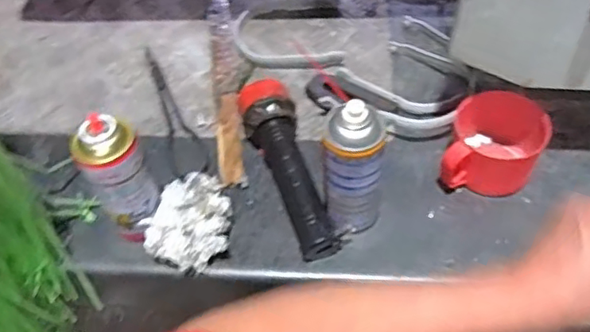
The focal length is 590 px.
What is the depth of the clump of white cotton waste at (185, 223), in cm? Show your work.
Edge pixels: (192, 171), (191, 274)
Physical size ≈ 11.9 cm
Apparent size = √((192 - 191)² + (274 - 171)²) = 103 px
Depth = focal length × physical size / apparent size = 590 × 11.9 / 103 = 68.2 cm
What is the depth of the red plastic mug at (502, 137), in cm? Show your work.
Edge pixels: (449, 144), (548, 143)
Physical size ≈ 11.8 cm
Apparent size = √((548 - 449)² + (144 - 143)²) = 99 px
Depth = focal length × physical size / apparent size = 590 × 11.8 / 99 = 70.3 cm
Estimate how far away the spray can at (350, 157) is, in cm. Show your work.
Edge pixels: (358, 99), (346, 230)
Physical size ≈ 14.1 cm
Apparent size = √((358 - 346)² + (230 - 99)²) = 132 px
Depth = focal length × physical size / apparent size = 590 × 14.1 / 132 = 63.0 cm
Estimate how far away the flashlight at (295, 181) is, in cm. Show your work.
Edge pixels: (257, 80), (317, 260)
Physical size ≈ 22.8 cm
Apparent size = √((317 - 257)² + (260 - 80)²) = 190 px
Depth = focal length × physical size / apparent size = 590 × 22.8 / 190 = 70.8 cm
